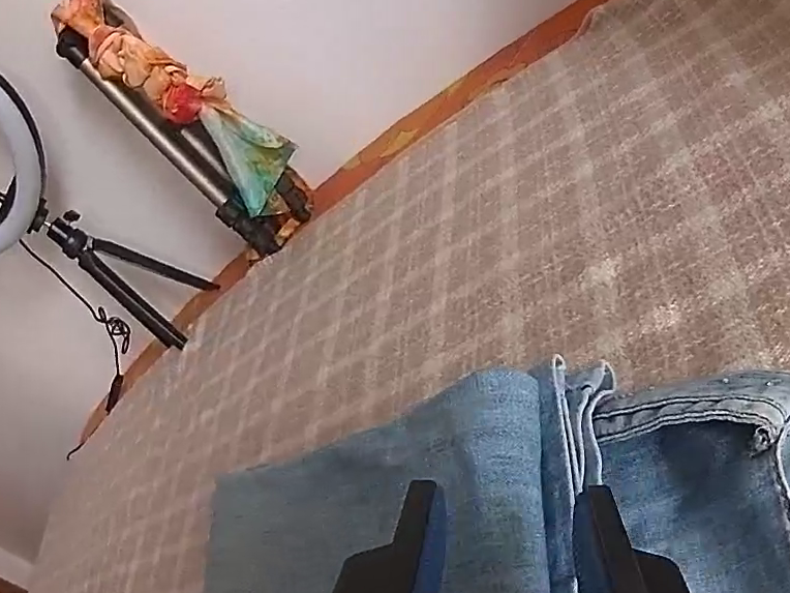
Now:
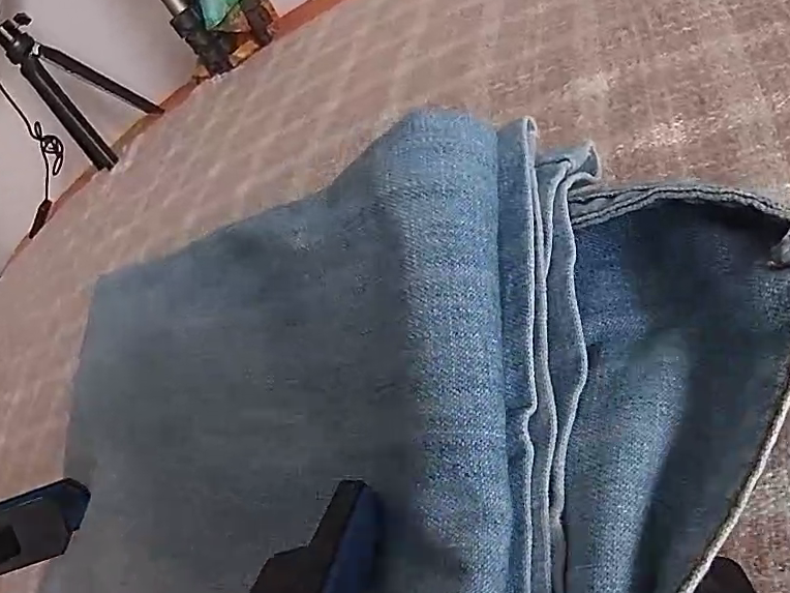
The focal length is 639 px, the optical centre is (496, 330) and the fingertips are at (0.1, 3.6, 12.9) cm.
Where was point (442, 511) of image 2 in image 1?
out of view
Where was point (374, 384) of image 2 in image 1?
[455, 564]
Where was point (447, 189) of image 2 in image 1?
[502, 431]
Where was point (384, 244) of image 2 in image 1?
[458, 468]
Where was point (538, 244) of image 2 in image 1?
[573, 461]
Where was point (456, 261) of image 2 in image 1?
[511, 481]
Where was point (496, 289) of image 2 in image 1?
[540, 499]
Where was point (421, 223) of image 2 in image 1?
[485, 455]
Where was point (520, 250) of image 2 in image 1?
[560, 467]
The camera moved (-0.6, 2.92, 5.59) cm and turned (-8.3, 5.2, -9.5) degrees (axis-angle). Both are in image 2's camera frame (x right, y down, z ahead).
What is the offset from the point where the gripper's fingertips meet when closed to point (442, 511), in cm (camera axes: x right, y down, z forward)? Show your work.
In image 1: out of view, so can't triangulate
Depth ≈ 9.6 cm
Right of the camera = (x − centre x) × depth ÷ focal length = (442 − 496) × 9.6 ÷ 639 = -0.8 cm
Down from the camera = (y − centre y) × depth ÷ focal length = (511 − 330) × 9.6 ÷ 639 = 2.7 cm
Offset = (right, down, depth) − fingertips = (-0.8, 2.7, 9.6) − (0.1, 3.6, 12.9) = (-0.9, -0.9, -3.3) cm
Between the fingers? maybe
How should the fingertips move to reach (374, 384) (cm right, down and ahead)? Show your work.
In image 1: (455, 564)
Lens distortion: too large to triangulate
Depth ≈ 11.3 cm
Right of the camera = (x − centre x) × depth ÷ focal length = (374 − 496) × 11.3 ÷ 639 = -2.2 cm
Down from the camera = (y − centre y) × depth ÷ focal length = (384 − 330) × 11.3 ÷ 639 = 1.0 cm
Offset = (right, down, depth) − fingertips = (-2.2, 1.0, 11.3) − (0.1, 3.6, 12.9) = (-2.3, -2.6, -1.6) cm
Between the fingers? no
